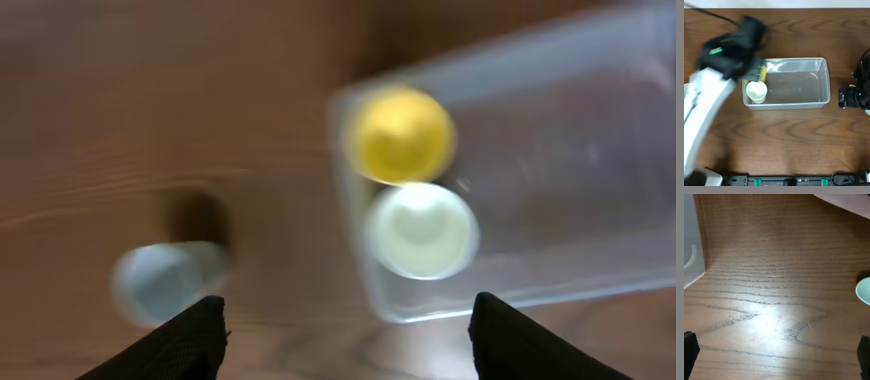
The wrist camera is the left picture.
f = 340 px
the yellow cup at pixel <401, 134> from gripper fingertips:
0.220 m.
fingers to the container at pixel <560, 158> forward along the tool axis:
0.245 m.
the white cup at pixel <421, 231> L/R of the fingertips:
Right.
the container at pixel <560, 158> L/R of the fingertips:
Right.
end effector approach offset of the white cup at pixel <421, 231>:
0.164 m.
